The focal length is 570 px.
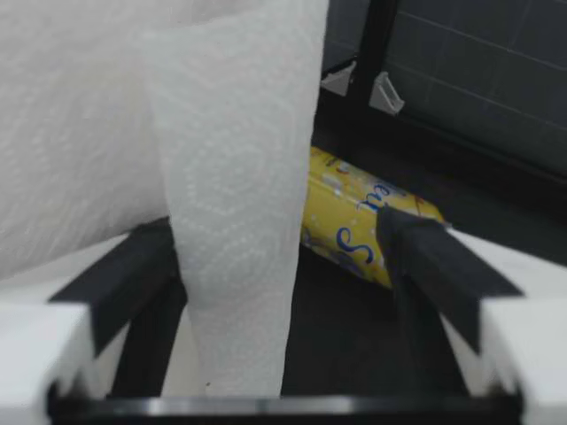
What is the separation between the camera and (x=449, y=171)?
20.69 inches

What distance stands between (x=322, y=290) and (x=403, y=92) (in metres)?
0.293

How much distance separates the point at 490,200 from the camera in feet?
1.640

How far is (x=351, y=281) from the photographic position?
417mm

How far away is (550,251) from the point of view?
1.513 ft

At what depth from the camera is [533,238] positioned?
47.0 cm

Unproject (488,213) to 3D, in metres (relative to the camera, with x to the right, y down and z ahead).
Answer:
(0.179, -0.006, 0.487)

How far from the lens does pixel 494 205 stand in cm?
49.5

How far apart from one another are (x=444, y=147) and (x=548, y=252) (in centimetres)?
14.6

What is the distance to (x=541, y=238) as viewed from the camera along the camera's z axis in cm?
47.1

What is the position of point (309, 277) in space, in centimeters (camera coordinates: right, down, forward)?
(2.1, 4.2, 41.6)

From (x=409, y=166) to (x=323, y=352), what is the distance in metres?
0.226

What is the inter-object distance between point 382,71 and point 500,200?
0.206 metres

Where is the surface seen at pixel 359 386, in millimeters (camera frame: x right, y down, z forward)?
(49, 104, 355)

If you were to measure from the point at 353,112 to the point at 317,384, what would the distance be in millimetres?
312

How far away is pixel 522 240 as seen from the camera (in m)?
0.467

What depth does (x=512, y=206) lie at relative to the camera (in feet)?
1.629
